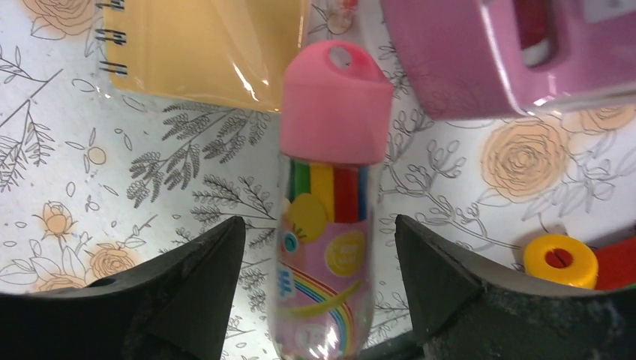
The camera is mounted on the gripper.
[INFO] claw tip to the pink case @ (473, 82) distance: 0.087 meters
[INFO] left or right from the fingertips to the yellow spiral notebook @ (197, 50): left
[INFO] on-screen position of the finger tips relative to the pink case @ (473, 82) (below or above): below
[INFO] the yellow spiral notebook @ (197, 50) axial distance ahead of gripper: 0.051 meters
